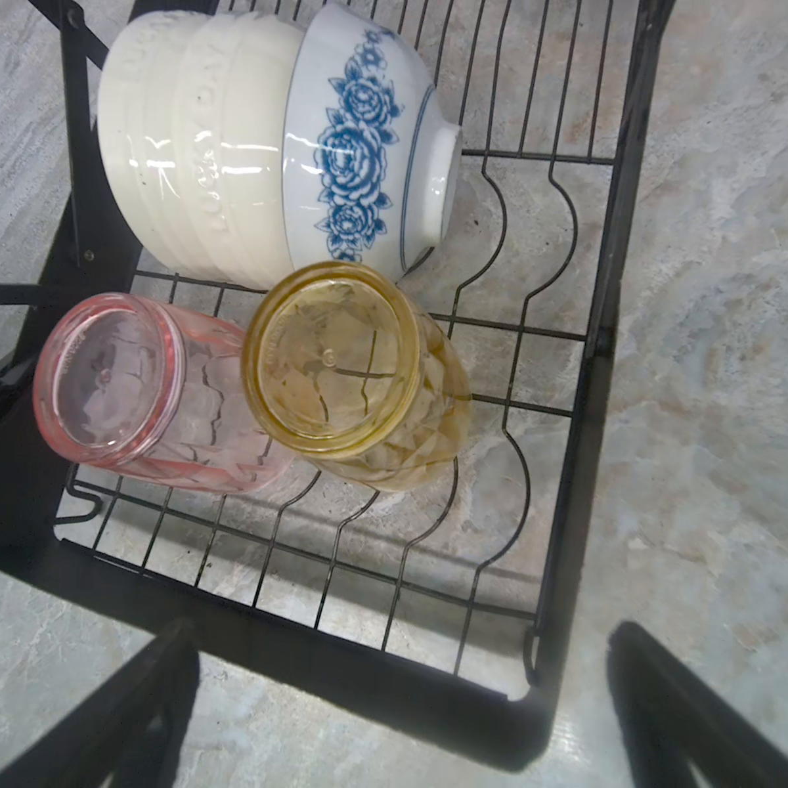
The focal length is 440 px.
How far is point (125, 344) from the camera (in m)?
0.164
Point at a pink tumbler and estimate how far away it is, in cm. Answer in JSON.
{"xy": [142, 408], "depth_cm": 15.9}
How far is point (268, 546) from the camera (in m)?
0.255
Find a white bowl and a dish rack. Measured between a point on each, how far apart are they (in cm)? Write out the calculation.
White bowl: pixel (369, 135), depth ≈ 15.9 cm
Dish rack: pixel (439, 576), depth ≈ 23.3 cm
Offset in the image plane ≈ 18.0 cm
Depth offset = 23.3 − 15.9 = 7.4 cm
Distance = √(offset in the image plane² + depth offset²) = √(18.0² + 7.4²) = 19.5 cm
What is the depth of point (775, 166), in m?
0.230
